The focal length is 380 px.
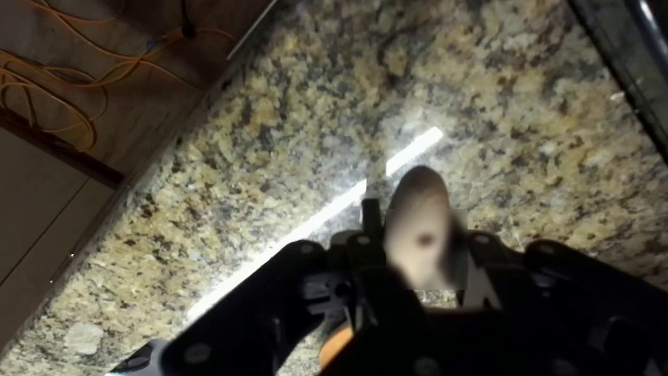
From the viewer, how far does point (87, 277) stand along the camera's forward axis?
0.303 metres

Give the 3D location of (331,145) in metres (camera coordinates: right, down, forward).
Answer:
(-0.003, -0.025, 0.220)

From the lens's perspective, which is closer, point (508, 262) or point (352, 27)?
point (508, 262)

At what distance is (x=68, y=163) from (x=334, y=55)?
128.8 cm

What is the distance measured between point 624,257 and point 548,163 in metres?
0.115

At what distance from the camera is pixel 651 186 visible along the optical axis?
0.233m

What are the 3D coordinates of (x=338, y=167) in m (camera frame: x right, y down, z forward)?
(0.001, -0.012, 0.230)

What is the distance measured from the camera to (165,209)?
25.6 centimetres

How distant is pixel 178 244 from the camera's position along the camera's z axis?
0.277 metres

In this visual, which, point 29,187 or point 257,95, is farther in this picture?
point 29,187

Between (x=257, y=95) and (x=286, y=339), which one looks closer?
(x=286, y=339)

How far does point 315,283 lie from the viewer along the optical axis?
4.52 inches

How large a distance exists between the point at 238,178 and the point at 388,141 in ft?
0.311

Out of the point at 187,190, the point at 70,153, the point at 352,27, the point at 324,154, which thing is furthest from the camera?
the point at 70,153

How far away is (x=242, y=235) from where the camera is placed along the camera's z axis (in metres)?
0.269

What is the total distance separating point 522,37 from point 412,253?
0.385 feet

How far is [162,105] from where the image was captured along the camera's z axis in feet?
3.712

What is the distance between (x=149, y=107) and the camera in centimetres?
113.6

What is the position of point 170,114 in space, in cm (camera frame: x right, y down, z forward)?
(-49.7, -22.4, 114.9)

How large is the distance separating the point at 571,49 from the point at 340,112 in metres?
0.114

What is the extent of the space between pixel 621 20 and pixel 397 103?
0.104 metres

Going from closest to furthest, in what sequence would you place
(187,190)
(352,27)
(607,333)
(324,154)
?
(607,333) → (352,27) → (324,154) → (187,190)

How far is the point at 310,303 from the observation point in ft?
0.388
